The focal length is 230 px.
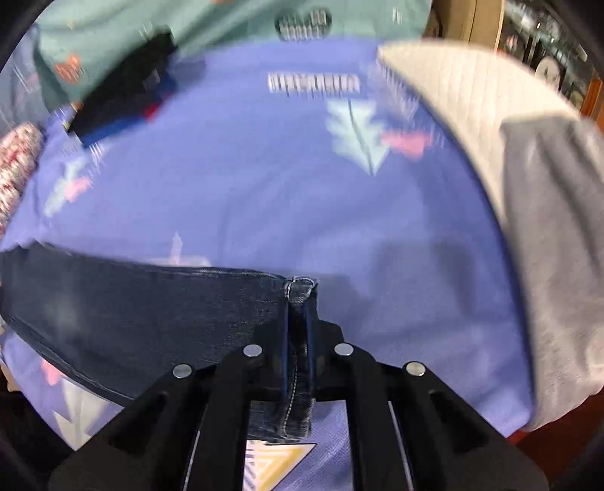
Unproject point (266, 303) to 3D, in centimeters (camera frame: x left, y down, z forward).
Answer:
(2.7, 4.6, 18.5)

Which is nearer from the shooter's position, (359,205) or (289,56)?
(359,205)

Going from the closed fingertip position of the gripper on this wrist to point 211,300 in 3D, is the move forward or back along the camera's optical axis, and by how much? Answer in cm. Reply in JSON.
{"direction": "forward", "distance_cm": 5.8}

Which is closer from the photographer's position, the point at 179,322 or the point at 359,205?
the point at 179,322

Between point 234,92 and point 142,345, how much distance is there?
42.1 centimetres

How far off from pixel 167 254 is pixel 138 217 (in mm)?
85

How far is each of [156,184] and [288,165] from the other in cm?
18.5

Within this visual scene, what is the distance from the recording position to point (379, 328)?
0.17 m

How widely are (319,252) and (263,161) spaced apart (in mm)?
143

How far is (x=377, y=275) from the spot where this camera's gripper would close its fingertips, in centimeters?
9.6

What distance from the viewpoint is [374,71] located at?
0.37 m

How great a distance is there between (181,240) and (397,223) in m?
0.23

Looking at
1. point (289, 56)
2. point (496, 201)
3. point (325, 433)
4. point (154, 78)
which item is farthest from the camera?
point (289, 56)

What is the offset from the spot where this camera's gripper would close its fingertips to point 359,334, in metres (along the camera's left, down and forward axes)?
(-0.046, 0.033, 0.042)

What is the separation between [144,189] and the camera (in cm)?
26.6

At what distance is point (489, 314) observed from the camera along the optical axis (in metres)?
0.16

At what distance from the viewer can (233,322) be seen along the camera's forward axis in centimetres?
17.7

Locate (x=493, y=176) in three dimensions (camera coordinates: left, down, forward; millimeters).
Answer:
(-222, -80, 187)

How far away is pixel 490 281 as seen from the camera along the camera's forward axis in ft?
0.58

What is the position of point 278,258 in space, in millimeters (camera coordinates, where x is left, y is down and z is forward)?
(19, 10, 210)

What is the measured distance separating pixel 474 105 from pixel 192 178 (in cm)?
39.4

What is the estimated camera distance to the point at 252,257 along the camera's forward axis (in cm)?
21.1

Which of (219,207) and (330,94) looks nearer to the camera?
(219,207)

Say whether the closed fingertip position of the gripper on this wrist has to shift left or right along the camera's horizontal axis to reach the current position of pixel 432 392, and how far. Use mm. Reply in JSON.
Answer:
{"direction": "right", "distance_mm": 39}

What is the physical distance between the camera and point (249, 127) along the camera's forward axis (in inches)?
12.19

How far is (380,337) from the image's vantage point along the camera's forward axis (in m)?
0.17

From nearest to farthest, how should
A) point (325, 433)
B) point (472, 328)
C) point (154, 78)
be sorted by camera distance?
1. point (325, 433)
2. point (472, 328)
3. point (154, 78)
